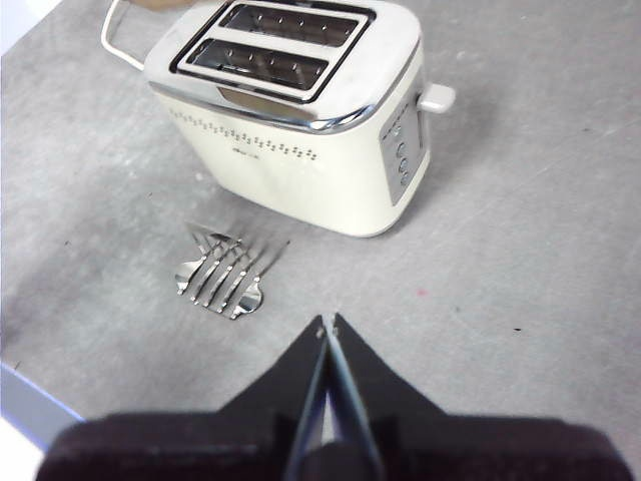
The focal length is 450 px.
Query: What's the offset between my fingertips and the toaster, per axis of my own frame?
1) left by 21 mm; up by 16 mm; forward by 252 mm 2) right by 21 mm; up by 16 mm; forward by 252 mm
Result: 1
